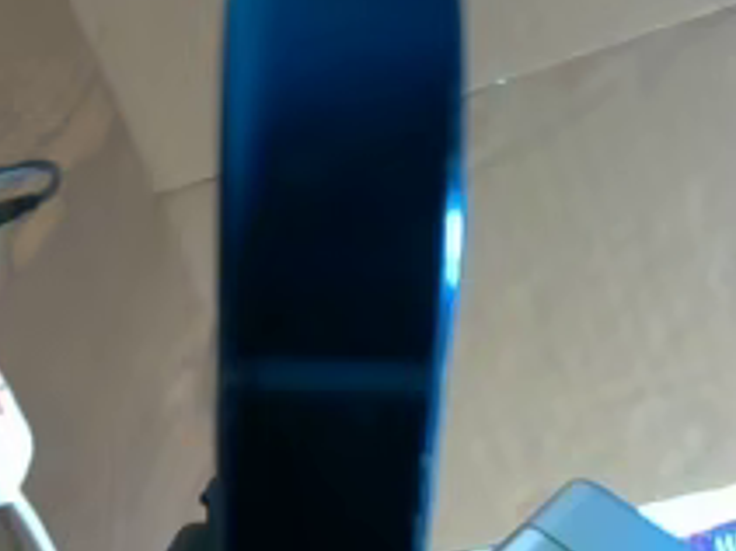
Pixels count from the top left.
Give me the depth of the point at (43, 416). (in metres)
0.663
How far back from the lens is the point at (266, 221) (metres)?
0.054
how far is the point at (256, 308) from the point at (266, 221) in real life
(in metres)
0.005
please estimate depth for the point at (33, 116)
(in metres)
0.761
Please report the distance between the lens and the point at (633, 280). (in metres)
0.946
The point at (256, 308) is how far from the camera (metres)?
0.056
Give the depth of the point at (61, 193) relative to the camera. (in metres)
0.771
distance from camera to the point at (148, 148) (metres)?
0.942
